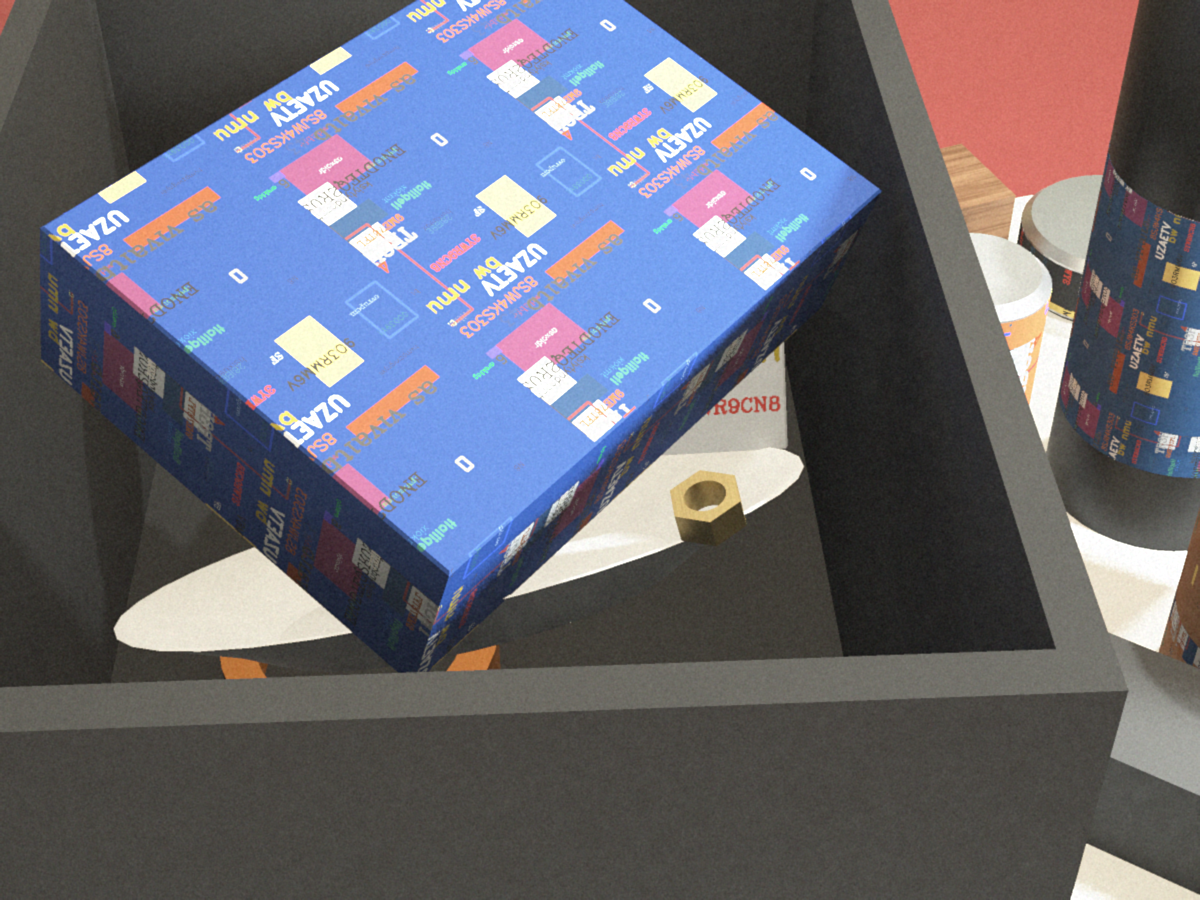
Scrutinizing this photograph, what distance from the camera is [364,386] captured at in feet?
1.527

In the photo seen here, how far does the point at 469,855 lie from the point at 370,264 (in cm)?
16.2

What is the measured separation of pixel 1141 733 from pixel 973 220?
12.26 inches

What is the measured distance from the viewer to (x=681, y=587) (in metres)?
0.719

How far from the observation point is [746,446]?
65.2cm

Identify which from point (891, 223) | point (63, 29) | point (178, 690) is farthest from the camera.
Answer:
point (63, 29)

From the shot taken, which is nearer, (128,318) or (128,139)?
(128,318)

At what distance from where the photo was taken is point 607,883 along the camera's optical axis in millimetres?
427

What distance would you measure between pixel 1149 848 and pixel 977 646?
18.4 centimetres

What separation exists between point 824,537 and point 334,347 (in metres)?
0.309

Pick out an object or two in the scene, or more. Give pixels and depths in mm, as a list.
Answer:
- nut (705, 495): 530 mm

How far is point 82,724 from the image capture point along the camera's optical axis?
1.263 feet

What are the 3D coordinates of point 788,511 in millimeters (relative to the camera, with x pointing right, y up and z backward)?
(77, -25, -752)

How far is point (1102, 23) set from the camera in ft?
9.114

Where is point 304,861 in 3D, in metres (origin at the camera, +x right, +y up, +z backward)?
(-0.067, -0.094, -0.417)

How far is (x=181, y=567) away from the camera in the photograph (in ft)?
2.392

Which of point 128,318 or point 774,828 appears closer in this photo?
point 774,828

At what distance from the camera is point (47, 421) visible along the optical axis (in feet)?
1.995
